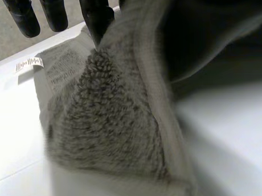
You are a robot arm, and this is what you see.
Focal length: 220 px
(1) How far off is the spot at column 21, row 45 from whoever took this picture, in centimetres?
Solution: 61.6 cm
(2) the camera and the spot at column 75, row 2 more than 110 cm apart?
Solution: nope
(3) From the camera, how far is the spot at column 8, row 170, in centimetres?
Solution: 21.0 cm
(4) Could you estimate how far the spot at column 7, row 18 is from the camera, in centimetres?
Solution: 57.9 cm
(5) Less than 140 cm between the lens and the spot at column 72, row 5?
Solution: yep
